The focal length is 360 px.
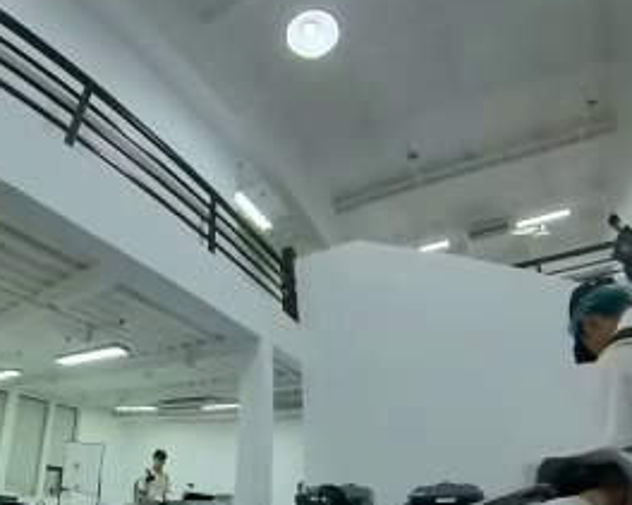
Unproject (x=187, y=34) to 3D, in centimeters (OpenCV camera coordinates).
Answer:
(-128.7, -265.5, 397.6)

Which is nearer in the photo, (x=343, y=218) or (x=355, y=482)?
(x=355, y=482)

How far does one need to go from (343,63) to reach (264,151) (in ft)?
5.496

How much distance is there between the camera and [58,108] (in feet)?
6.580

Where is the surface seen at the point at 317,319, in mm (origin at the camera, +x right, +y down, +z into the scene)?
(34, 783, 4401)

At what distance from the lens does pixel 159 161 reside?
109.47 inches

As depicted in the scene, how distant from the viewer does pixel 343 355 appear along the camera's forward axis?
4122 millimetres

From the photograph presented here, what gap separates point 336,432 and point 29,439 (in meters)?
5.253

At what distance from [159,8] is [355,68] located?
8.983ft

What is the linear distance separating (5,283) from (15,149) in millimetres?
1782

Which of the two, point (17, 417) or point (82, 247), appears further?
point (17, 417)

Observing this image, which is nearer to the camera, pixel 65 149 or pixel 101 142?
pixel 65 149

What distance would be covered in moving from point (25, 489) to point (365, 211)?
27.882 feet

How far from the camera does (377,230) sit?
28.194 ft

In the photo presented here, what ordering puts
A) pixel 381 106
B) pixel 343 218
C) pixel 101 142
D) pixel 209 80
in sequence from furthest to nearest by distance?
pixel 343 218, pixel 381 106, pixel 209 80, pixel 101 142

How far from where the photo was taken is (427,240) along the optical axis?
886.4 cm

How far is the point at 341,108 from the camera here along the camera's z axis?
5770mm

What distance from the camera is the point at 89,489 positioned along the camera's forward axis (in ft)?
13.542

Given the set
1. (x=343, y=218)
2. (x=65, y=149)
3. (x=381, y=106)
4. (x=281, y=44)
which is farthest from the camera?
(x=343, y=218)

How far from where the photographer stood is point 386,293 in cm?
436.9

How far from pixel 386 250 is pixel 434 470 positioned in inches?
97.23

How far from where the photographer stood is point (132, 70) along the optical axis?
3.267 metres

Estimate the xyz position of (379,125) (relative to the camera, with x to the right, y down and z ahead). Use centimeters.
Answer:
(106.6, -200.9, 617.2)
